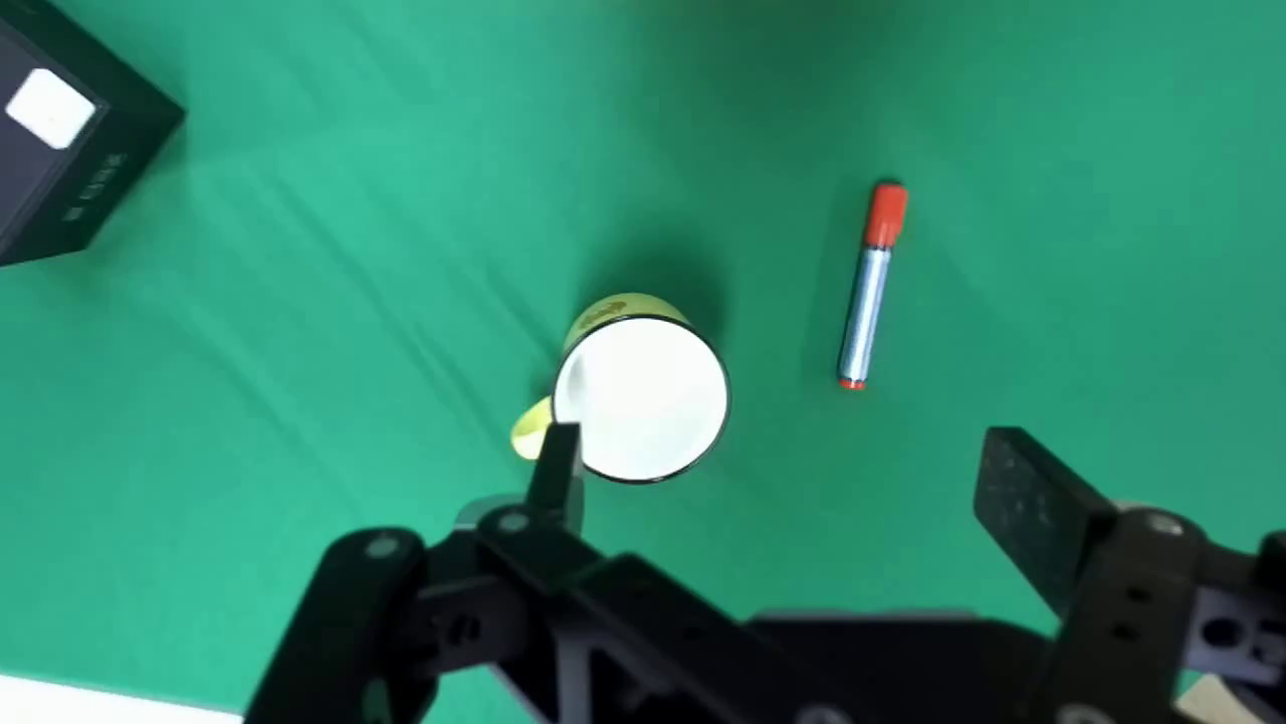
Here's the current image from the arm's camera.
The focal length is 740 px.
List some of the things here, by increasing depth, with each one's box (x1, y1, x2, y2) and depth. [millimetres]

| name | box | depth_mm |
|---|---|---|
| black box | [0, 0, 184, 265] | 337 |
| yellow enamel mug | [511, 293, 729, 484] | 440 |
| red marker pen | [838, 184, 908, 390] | 447 |

